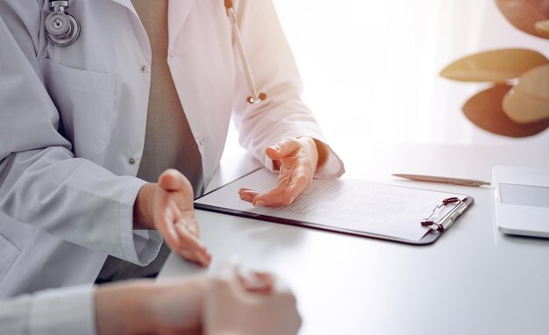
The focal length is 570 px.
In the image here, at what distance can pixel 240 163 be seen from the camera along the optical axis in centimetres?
118

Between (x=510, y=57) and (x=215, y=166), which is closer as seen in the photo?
(x=510, y=57)

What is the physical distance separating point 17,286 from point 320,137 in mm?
584

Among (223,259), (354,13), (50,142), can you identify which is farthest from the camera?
(354,13)

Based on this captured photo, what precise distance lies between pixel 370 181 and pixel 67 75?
0.56 metres

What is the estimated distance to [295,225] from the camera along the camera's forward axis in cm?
82

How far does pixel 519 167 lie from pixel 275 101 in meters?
0.50

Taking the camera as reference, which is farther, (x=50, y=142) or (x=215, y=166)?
(x=215, y=166)

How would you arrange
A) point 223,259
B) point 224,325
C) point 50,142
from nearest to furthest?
point 224,325, point 223,259, point 50,142

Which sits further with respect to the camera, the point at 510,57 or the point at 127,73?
the point at 127,73

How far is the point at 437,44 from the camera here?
6.67 feet

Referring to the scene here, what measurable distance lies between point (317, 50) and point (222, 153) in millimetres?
985

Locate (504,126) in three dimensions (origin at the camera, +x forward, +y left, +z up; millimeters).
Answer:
(842, -340, 60)

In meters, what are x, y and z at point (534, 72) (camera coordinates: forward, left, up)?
(0.80, -0.37, 0.13)

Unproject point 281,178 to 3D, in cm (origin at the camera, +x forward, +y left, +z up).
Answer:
(95, -1, -2)

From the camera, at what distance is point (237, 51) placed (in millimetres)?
1230

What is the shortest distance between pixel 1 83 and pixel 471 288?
0.73m

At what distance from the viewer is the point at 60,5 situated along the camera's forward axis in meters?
0.94

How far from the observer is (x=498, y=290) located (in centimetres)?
66

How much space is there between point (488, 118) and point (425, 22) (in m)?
1.27

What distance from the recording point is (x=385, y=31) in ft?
6.68

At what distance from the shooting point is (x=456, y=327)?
58cm

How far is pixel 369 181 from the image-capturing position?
103 cm
